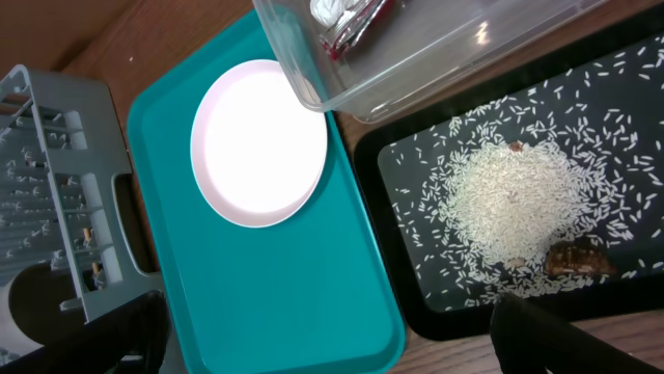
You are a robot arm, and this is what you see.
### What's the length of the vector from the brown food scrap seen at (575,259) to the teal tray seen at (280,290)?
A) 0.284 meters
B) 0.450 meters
A) 0.284 meters

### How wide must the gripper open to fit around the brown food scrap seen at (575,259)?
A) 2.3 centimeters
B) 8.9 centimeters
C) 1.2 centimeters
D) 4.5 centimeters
A) 2.3 centimeters

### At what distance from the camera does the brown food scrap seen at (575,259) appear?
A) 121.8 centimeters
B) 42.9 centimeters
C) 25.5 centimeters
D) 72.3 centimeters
C) 25.5 centimeters

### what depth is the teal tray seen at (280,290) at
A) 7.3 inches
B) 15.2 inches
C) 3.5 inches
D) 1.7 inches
B) 15.2 inches

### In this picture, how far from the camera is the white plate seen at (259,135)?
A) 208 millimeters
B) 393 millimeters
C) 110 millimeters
B) 393 millimeters

